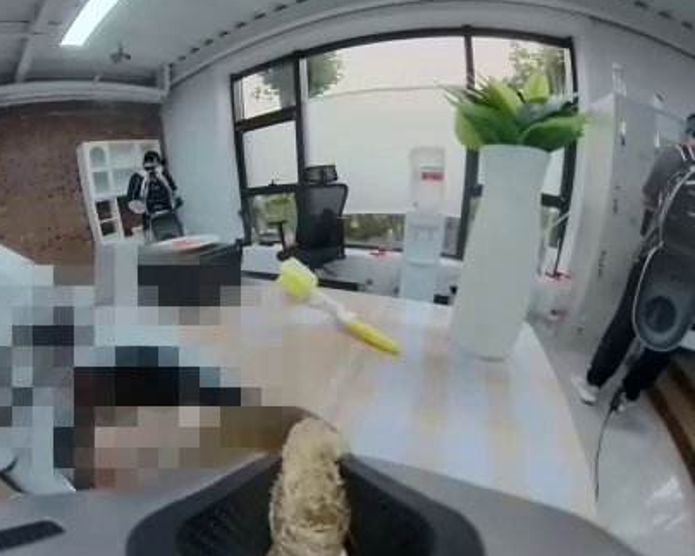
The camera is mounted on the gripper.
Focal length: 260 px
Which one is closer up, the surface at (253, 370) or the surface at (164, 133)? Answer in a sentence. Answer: The surface at (253, 370) is nearer.
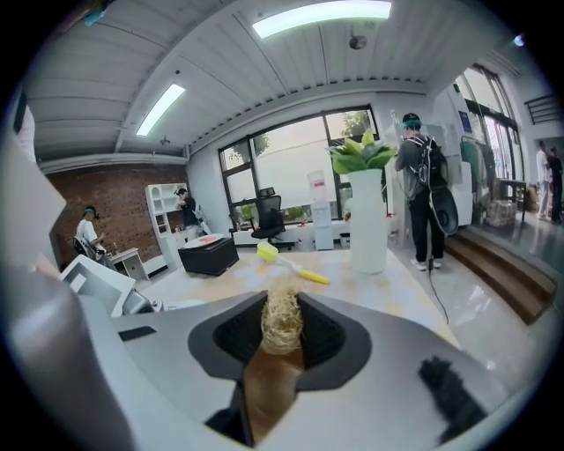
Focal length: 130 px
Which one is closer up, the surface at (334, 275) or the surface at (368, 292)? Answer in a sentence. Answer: The surface at (368, 292) is nearer.
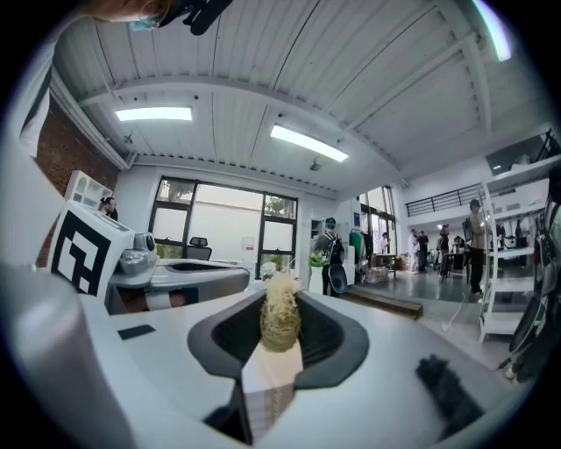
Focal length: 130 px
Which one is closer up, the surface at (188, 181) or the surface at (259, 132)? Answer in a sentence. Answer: The surface at (259, 132) is nearer.
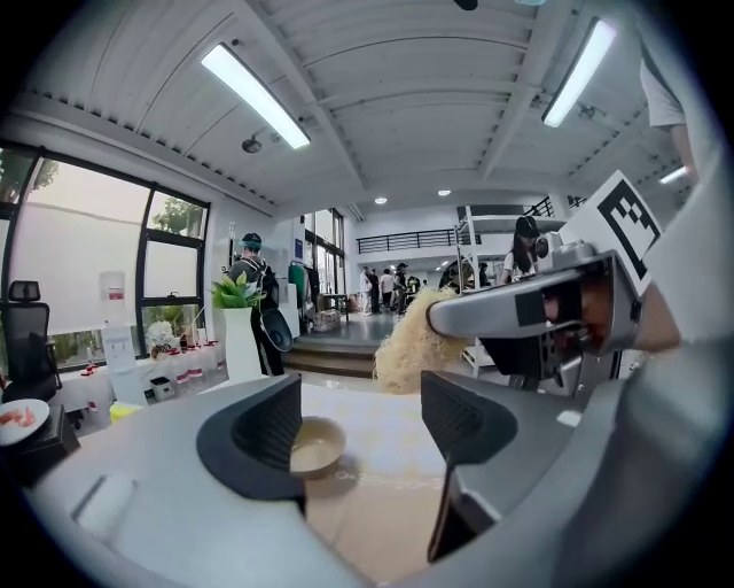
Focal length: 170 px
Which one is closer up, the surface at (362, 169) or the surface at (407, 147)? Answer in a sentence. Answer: The surface at (407, 147) is nearer.
